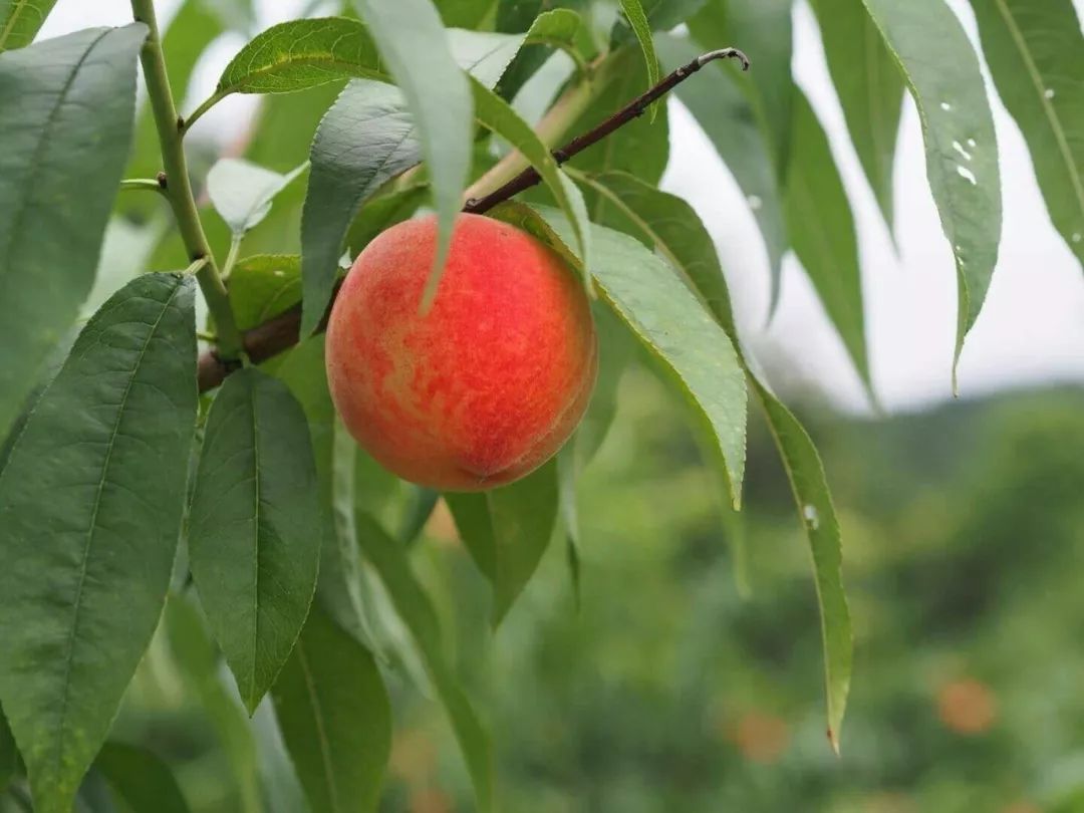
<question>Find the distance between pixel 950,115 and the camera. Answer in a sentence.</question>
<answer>In this image, the depth of pixel 950,115 is roughly 0.457 m.</answer>
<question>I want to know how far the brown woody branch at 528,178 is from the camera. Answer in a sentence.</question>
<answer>The estimated depth of the brown woody branch at 528,178 from the camera is 0.466 m.</answer>
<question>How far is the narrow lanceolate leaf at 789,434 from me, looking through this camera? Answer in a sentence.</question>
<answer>As far as I can tell, the narrow lanceolate leaf at 789,434 is 0.501 m from the camera.</answer>
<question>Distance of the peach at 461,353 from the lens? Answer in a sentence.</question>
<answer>The peach at 461,353 has a depth from the camera of 0.442 m.</answer>
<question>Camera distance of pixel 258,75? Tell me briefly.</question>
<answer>The depth of pixel 258,75 is 0.452 m.</answer>
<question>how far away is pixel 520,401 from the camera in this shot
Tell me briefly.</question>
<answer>Pixel 520,401 sits 0.448 m from the camera.</answer>
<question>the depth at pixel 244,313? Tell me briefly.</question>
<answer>Pixel 244,313 sits 0.505 m from the camera.</answer>
